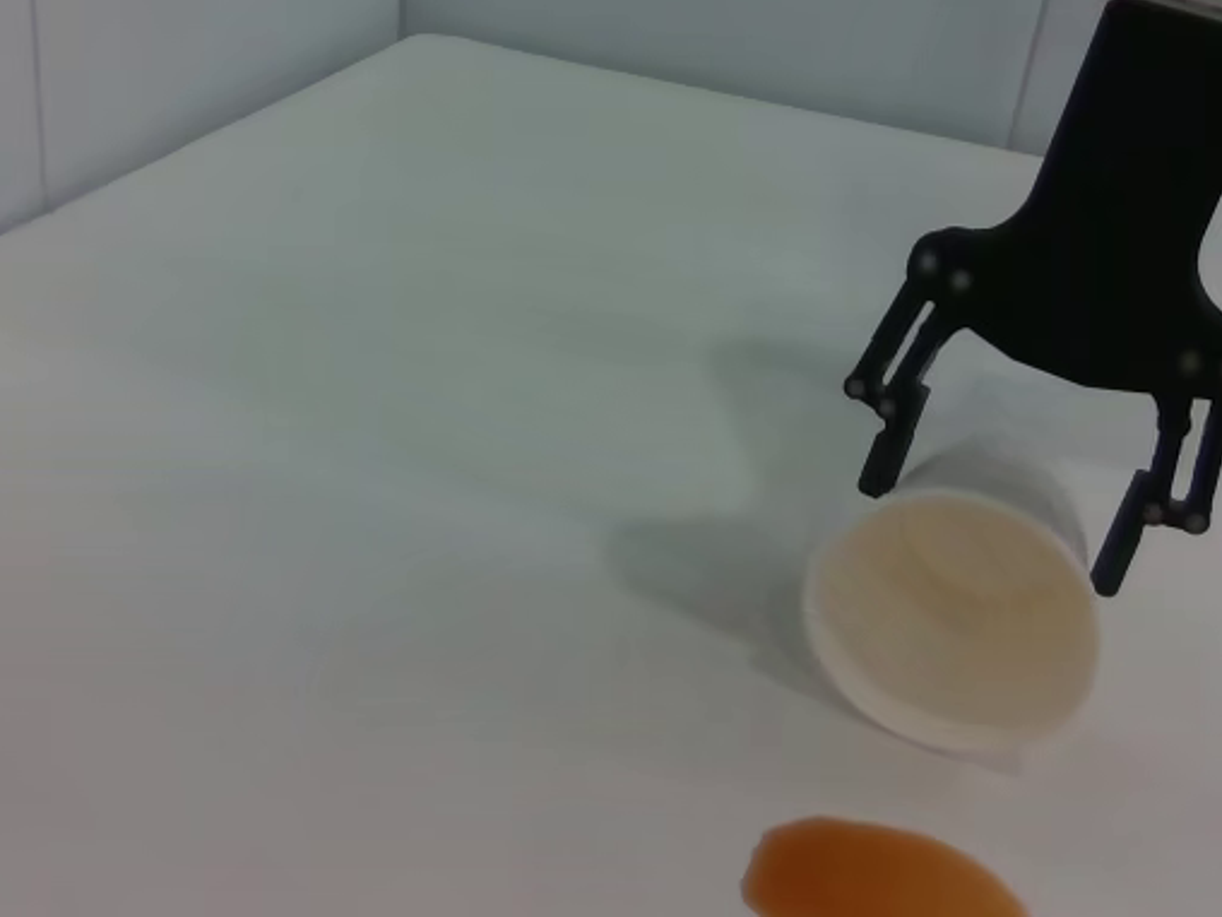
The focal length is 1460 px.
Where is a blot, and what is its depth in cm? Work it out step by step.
Position in the image: (819, 867)
Opposite edges: (749, 867), (985, 867)
Span in the image = 985 − 749 = 236 px
Real span ≈ 5.7 cm
Depth = focal length × real span / span in the image = 1460 × 5.7 / 236 = 35.3 cm
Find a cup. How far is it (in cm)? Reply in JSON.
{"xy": [948, 605], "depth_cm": 41.4}
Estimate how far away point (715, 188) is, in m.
0.742
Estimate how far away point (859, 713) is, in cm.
39.1
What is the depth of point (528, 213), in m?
0.686
